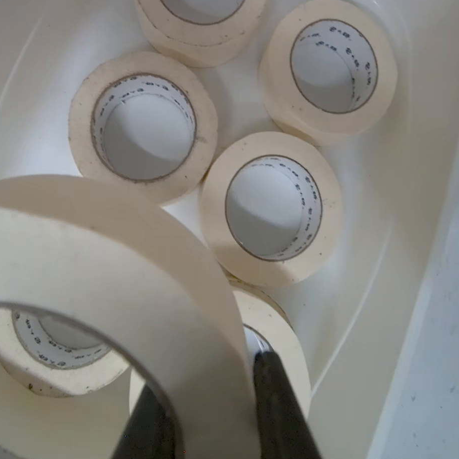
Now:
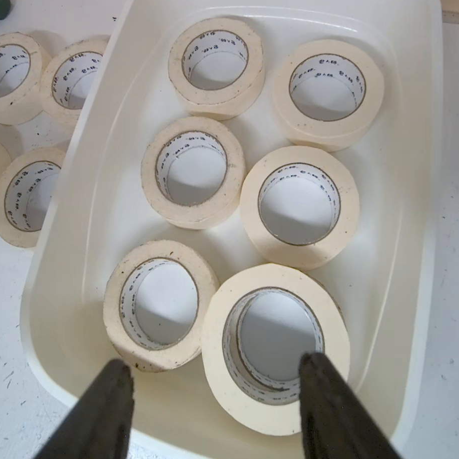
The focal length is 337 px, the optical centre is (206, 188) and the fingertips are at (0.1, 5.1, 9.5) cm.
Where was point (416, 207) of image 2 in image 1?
[410, 245]
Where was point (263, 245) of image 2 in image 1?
[221, 250]
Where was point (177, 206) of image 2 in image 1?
[117, 178]
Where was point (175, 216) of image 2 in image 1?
[113, 192]
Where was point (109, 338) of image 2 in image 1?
out of view
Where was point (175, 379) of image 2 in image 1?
[82, 401]
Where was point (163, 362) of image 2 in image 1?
[70, 386]
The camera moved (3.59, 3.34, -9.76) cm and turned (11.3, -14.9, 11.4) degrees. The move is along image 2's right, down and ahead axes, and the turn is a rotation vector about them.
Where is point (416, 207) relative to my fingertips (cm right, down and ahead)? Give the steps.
Same point in image 1: (410, 245)
Lens distortion: small
Corrected for the turn = (410, 245) rotated by (-11.3, 14.9, -11.4) degrees = (590, 274)
Disparity in x = 590 − 416 = 174 px
Pixels from centre = 590 − 206 = 384 px
Depth = (focal length × move right − pixels from centre × move ahead) / disparity = (337 × 3.59 − 384 × (-9.76)) / 174 = (1209.83 − (-3747.84)) / 174 = 4957.67 / 174 = 28.5 cm
Right of the camera = (x − centre x) × depth / focal length = (416 − 206) × 28.5 / 337 = 17.8 cm
Down from the camera = (y − centre y) × depth / focal length = (207 − 188) × 28.5 / 337 = 1.6 cm
Offset = (right, down, depth) − fingertips = (17.8, 1.6, 28.5) − (0.1, 5.1, 9.5) = (17.7, -3.5, 19.0) cm
Is that point where the fingertips would close? no
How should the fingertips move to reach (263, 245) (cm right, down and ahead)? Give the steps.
Same point in image 1: (221, 250)
Lens distortion: small
Corrected for the turn = (221, 250) rotated by (-11.3, 14.9, -11.4) degrees = (336, 313)
Disparity in x = 336 − 263 = 73 px
Pixels from centre = 336 − 206 = 130 px
Depth = (focal length × move right − pixels from centre × move ahead) / disparity = (337 × 3.59 − 130 × (-9.76)) / 73 = (1209.83 − (-1268.8)) / 73 = 2478.63 / 73 = 34.0 cm
Right of the camera ≈ 5.7 cm
Down from the camera ≈ 5.4 cm
Offset = (right, down, depth) − fingertips = (5.7, 5.4, 34.0) − (0.1, 5.1, 9.5) = (5.6, 0.3, 24.5) cm
Is that point where the fingertips would close? no
